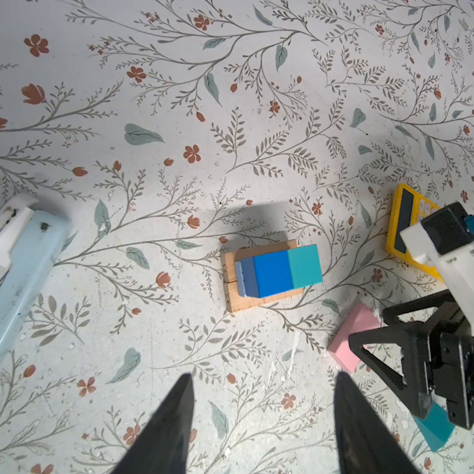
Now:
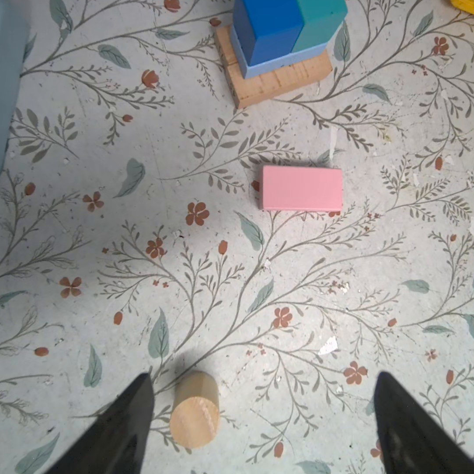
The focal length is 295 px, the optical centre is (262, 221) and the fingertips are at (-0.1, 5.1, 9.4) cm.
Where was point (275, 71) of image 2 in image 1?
[264, 298]
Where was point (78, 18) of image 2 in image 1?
[116, 223]
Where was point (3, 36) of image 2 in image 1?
[55, 250]
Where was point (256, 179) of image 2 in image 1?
[231, 372]
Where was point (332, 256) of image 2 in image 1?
[281, 445]
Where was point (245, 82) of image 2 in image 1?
[239, 298]
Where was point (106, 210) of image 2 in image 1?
[96, 395]
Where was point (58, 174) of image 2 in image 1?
[61, 358]
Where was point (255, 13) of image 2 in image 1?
[261, 276]
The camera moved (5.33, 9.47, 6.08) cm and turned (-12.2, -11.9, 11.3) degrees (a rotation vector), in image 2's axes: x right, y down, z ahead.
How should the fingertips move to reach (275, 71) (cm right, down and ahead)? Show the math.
Same point in image 1: (264, 298)
Lens distortion: small, but non-square pixels can throw off triangulation
Estimated depth ≈ 20.9 cm
Right of the camera ≈ 0.9 cm
Down from the camera ≈ -9.9 cm
Offset = (right, down, depth) - fingertips = (0.9, -9.9, 20.9) - (-0.1, 5.1, 9.4) = (1.0, -15.0, 11.5) cm
Is that point where the fingertips would close? no
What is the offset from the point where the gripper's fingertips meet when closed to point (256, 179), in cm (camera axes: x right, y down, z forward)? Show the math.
Same point in image 1: (231, 372)
Lens distortion: small, but non-square pixels can throw off triangulation
Estimated depth ≈ 22.1 cm
Right of the camera ≈ -0.5 cm
Down from the camera ≈ -3.0 cm
Offset = (right, down, depth) - fingertips = (-0.5, -3.0, 22.1) - (-0.1, 5.1, 9.4) = (-0.4, -8.1, 12.7) cm
Is that point where the fingertips would close? no
